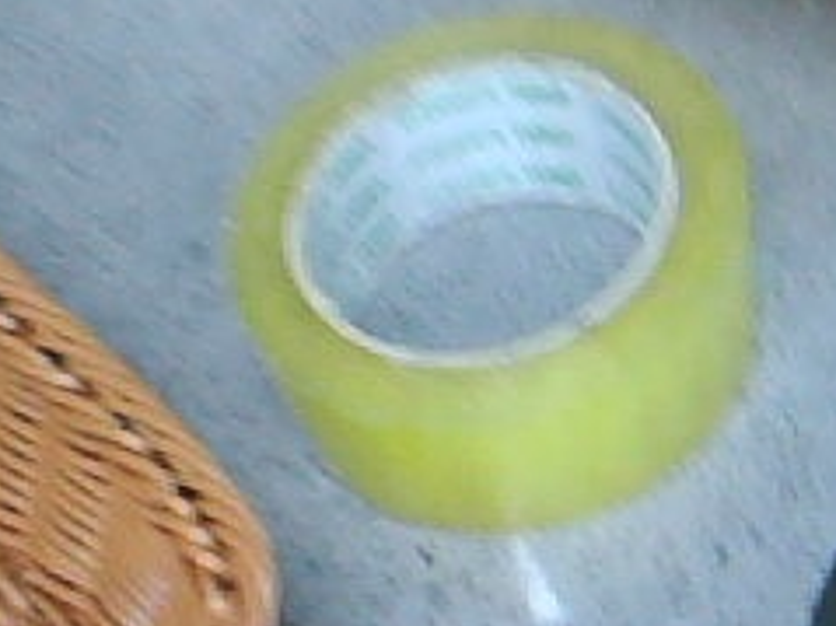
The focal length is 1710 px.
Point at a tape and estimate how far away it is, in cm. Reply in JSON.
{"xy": [484, 113], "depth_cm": 39.1}
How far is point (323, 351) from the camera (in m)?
0.347
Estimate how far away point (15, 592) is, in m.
0.375
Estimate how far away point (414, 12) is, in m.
0.461
